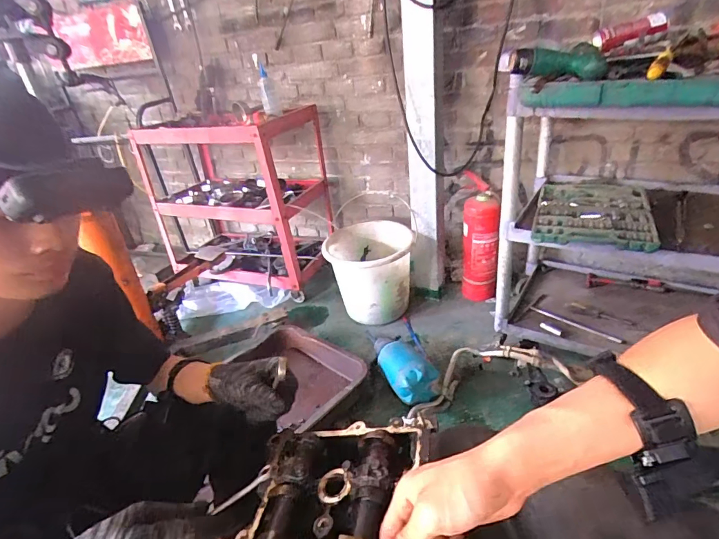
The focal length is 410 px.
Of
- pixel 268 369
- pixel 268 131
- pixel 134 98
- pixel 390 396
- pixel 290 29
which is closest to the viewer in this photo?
pixel 268 369

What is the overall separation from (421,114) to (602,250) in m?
0.72

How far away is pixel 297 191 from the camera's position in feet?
6.01

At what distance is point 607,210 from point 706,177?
514 mm

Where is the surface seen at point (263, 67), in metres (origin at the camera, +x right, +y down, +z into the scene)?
(-0.436, -0.925, 1.857)

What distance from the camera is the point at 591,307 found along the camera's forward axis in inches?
52.89

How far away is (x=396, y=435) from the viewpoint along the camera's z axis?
0.48 m

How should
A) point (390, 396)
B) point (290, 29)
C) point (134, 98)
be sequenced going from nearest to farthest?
point (390, 396) < point (290, 29) < point (134, 98)

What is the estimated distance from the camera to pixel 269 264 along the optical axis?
75.23 inches

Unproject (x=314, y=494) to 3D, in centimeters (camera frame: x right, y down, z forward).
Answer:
(-4.9, 25.0, 45.2)

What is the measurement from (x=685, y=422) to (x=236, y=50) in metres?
2.01

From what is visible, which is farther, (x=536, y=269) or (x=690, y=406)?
(x=536, y=269)

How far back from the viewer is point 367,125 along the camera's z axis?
5.723ft

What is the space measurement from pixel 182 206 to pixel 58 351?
127.1cm

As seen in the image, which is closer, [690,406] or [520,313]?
[690,406]

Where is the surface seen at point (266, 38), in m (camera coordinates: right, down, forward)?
(-0.402, -1.004, 1.763)

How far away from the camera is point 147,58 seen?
187.1 cm

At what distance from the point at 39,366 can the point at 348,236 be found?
1183 millimetres

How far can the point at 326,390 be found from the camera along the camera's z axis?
132.0 centimetres

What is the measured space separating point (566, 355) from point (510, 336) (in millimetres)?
191

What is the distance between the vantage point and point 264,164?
56.46 inches

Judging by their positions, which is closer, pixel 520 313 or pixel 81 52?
pixel 520 313

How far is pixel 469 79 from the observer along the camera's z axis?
1554 millimetres
